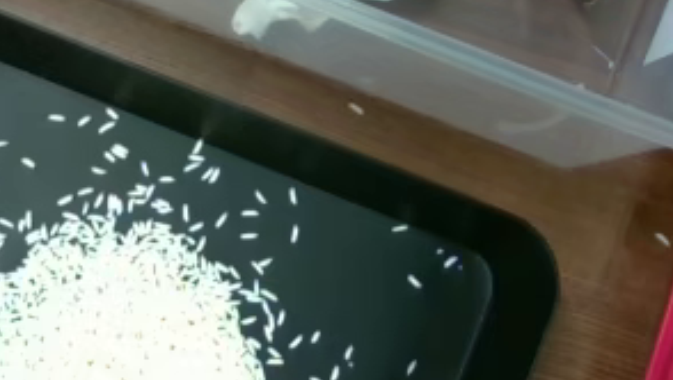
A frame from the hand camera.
The surface at x=259, y=172 is at a depth of 29 cm.
The additional distance from the camera to the surface at x=152, y=211, beyond the surface at x=291, y=24, is 4 cm.
Measured from the camera, the surface at x=33, y=191 is 28 cm away.
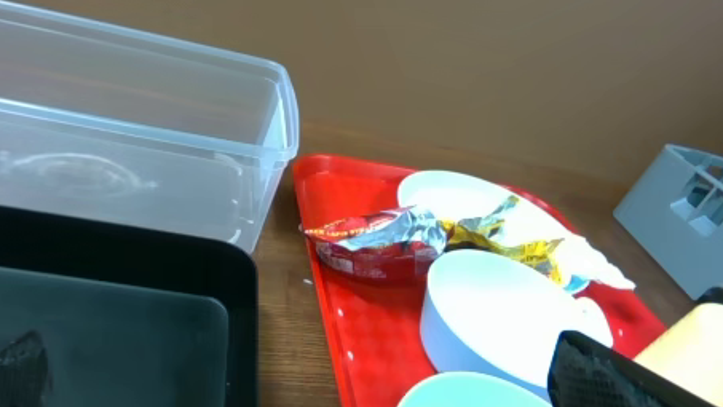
The surface at x=553, y=321 is at a depth of 38 cm.
The additional distance from the camera to the surface at x=501, y=50, beyond the surface at x=98, y=94, is 18 cm.
Measured from the camera, the surface at x=393, y=342 is 36 cm away.
